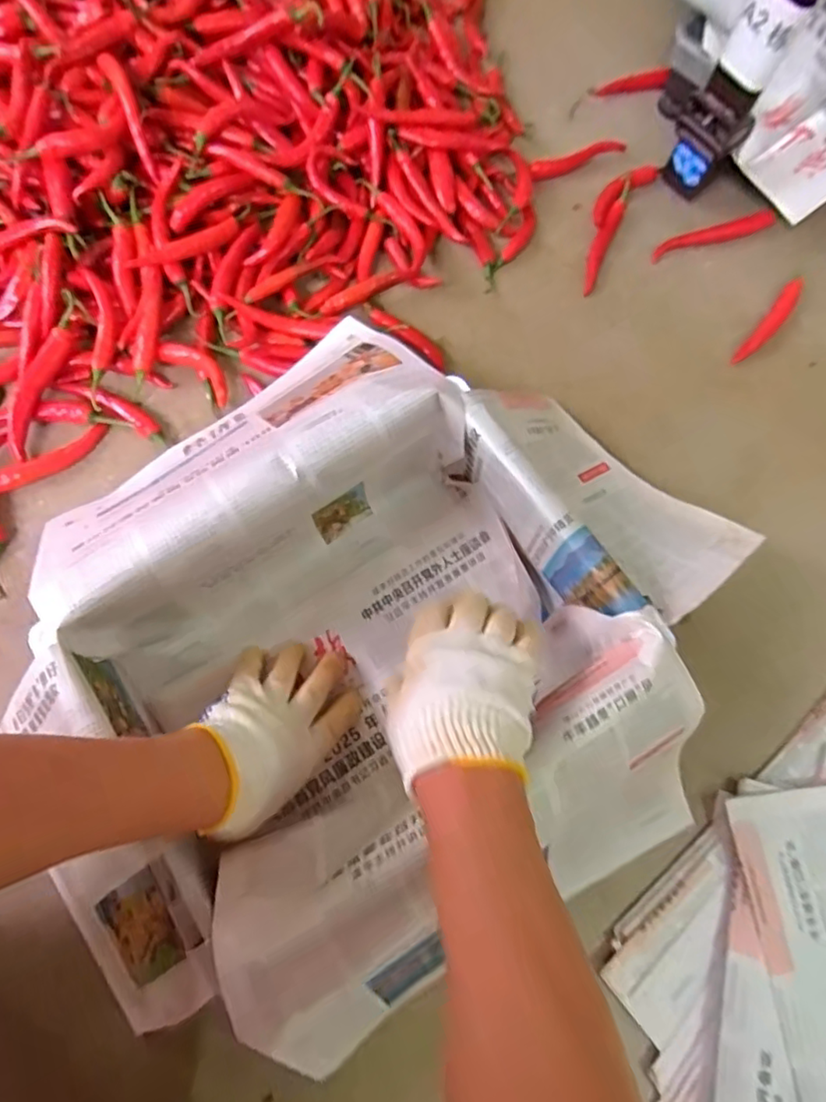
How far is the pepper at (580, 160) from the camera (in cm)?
77.7
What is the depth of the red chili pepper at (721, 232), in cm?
75.1
